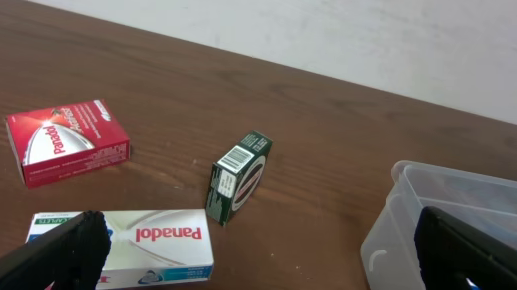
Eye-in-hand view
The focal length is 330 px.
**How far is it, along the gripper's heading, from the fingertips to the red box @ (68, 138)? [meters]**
0.18 m

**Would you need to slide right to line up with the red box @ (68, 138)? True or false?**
false

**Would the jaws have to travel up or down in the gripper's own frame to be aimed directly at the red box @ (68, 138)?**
down

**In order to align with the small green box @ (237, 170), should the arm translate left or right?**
left

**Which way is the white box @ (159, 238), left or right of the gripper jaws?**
left

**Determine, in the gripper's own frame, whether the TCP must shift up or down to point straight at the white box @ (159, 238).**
down

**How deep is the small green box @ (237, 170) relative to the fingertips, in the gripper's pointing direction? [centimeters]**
14 cm

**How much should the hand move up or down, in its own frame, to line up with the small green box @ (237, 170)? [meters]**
down: 0.08 m

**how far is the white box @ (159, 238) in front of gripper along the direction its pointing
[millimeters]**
99 mm

